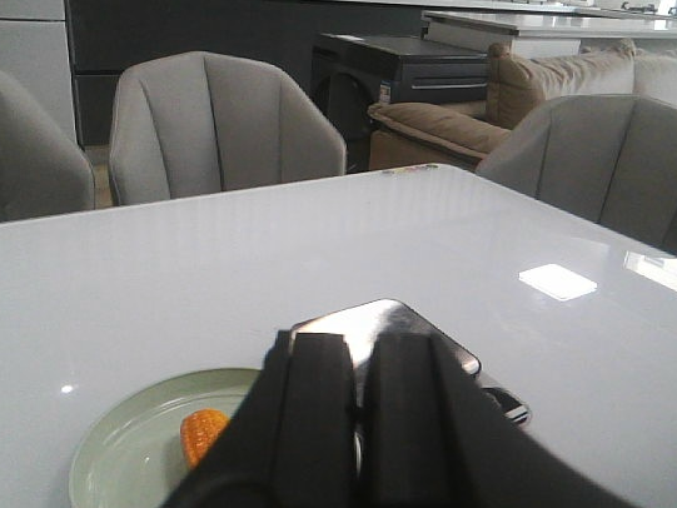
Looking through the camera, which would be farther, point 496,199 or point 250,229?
point 496,199

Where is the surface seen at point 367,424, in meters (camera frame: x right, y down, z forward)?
(0.004, 0.026, 0.093)

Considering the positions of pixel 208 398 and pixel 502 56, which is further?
pixel 502 56

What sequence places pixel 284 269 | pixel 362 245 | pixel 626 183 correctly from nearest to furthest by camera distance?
pixel 284 269 < pixel 362 245 < pixel 626 183

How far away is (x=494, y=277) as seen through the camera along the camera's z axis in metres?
0.790

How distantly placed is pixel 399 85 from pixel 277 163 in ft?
3.209

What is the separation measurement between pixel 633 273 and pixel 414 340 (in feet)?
2.677

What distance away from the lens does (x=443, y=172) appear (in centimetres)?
118.7

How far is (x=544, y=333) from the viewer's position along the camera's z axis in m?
0.675

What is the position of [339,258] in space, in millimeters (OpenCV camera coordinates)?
(2, 6, 810)

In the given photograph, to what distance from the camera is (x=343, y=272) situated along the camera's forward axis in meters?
0.774

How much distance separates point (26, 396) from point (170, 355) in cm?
12.1

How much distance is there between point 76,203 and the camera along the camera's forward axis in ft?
3.481

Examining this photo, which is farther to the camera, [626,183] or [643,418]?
[626,183]

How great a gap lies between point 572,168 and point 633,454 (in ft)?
2.731

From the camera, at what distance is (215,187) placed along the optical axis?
1.305m

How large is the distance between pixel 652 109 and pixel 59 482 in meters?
1.155

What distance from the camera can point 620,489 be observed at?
1.565 ft

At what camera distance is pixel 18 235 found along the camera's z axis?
0.808 metres

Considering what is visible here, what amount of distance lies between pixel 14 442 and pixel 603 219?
44.51 inches

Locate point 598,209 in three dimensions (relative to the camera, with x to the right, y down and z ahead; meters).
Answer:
(0.539, -0.092, 1.256)

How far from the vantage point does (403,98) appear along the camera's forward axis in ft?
7.126

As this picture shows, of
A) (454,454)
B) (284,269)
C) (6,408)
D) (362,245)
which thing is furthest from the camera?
(362,245)
